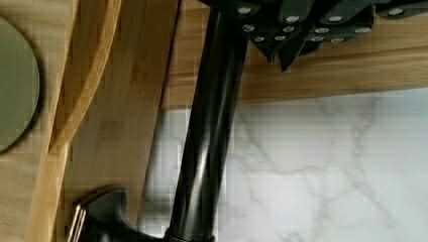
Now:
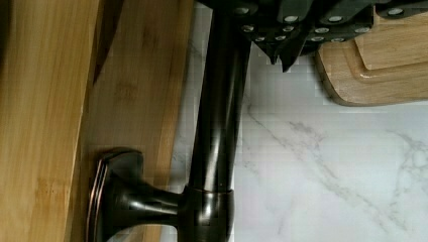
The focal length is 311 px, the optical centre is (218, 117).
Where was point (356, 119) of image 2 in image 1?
hidden
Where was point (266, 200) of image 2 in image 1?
hidden
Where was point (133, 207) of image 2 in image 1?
out of view
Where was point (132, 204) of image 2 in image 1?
out of view
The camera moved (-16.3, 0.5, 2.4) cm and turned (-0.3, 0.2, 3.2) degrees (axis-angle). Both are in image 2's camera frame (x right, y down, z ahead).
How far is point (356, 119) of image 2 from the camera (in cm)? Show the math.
Same point in image 1: hidden, so can't triangulate
Estimated depth ≈ 22.5 cm
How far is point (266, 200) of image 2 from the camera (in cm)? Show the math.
Same point in image 1: hidden, so can't triangulate
Estimated depth ≈ 23.0 cm
